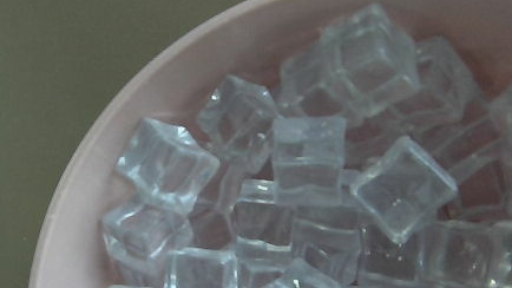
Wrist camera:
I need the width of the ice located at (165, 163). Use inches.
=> 1.2 in wide.
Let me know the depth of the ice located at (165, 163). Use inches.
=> Around 7.5 in.
